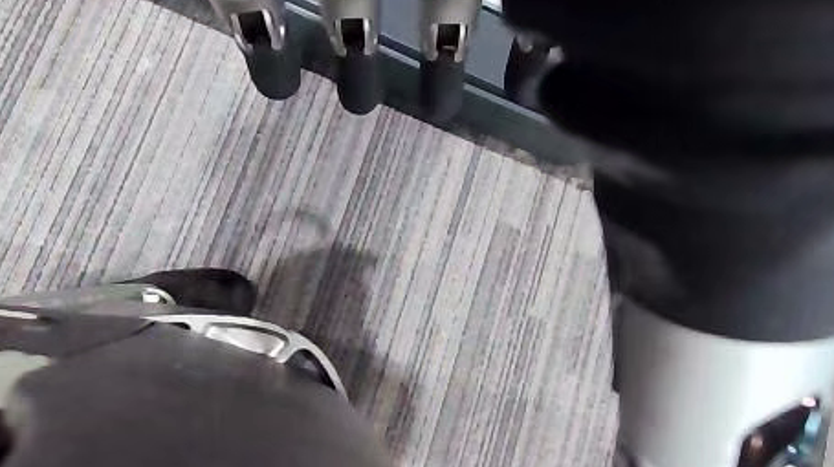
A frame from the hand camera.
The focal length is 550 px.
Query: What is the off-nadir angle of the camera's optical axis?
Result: Approximately 15°
